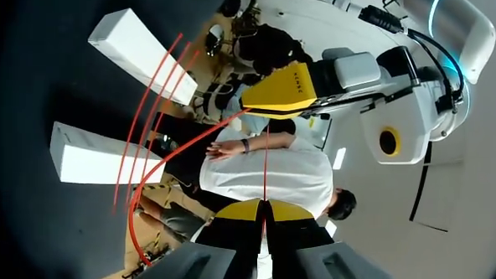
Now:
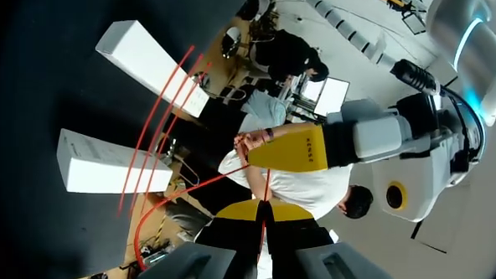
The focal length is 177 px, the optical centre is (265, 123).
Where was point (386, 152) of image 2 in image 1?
[368, 83]
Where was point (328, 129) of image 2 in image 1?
[312, 65]
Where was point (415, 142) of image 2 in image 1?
[394, 78]
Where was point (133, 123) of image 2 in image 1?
[124, 115]
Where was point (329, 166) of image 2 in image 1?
[317, 96]
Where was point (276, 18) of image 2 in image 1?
[258, 13]
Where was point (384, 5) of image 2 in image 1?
out of view
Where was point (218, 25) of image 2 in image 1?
[204, 15]
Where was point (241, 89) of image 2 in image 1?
[228, 83]
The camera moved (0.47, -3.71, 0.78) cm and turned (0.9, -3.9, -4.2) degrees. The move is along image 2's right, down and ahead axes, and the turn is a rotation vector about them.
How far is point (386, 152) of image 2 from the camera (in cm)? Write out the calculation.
Match in image 1: (368, 83)
Lens distortion: too large to triangulate
Depth by eye ≈ 8.7 cm
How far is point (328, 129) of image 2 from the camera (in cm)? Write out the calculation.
Match in image 1: (312, 65)
Lens distortion: small
Without the rotation = (312, 65) rotated by (-0.9, 3.9, 4.2) degrees = (329, 71)
Shift in y = 71 - 129 = -58 px
Pixels from centre = 71 - 123 = -52 px
Depth = (focal length * move down - pixels from centre * move ahead) / shift = (177 * (-3.71) - (-52) * 0.78) / (-58) = (-656.67 - (-40.56)) / (-58) = -616.11 / (-58) = 10.6 cm
